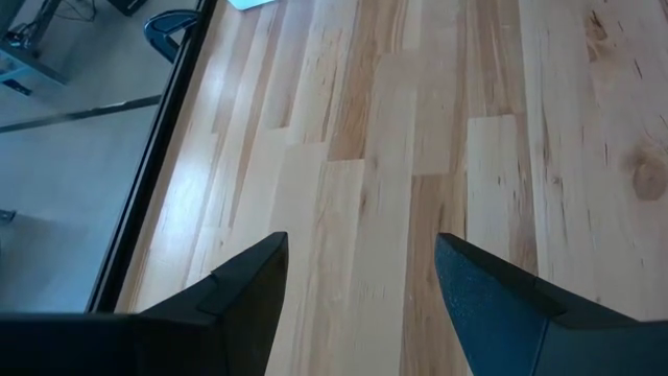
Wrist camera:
The camera sees the point at <320, 147> at a depth of 336 mm.
Relative to the camera, the point at <503, 107> sits at a depth of 273 mm.
Between the point at <99, 90> and the point at <408, 117>, the one more in the foreground is the point at <408, 117>.
When the point at <212, 360> and the point at <47, 68> are compared by camera distance, the farther is the point at <47, 68>.
